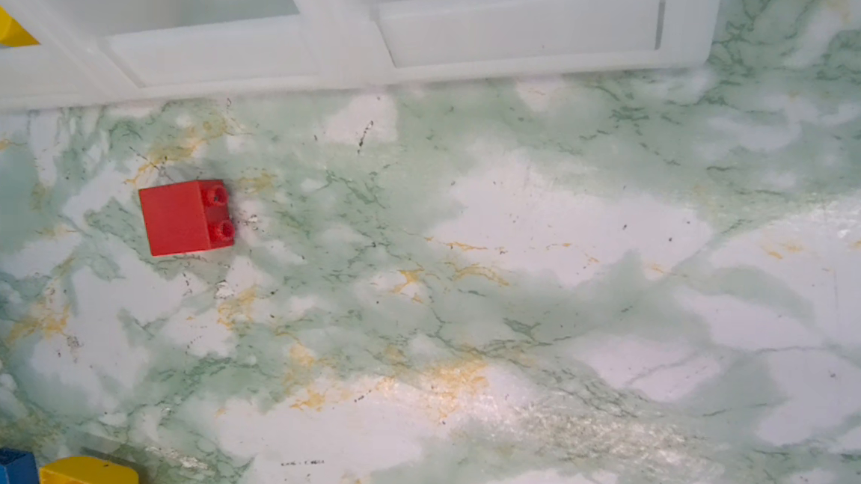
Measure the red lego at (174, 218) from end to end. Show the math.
Physical size ≈ 4.3 cm
Edge pixels: (144, 224), (228, 210)
Size in the image = √((228 - 144)² + (224 - 210)²) = 85 px
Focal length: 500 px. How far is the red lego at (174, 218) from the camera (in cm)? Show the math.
Depth = focal length · physical size / size in the image = 500 · 4.3 / 85 = 25.3 cm
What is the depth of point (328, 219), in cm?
23.7
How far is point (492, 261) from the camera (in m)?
0.22
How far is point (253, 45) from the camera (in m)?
0.18
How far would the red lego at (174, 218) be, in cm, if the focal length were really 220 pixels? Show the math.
Depth = focal length · physical size / size in the image = 220 · 4.3 / 85 = 11.1 cm
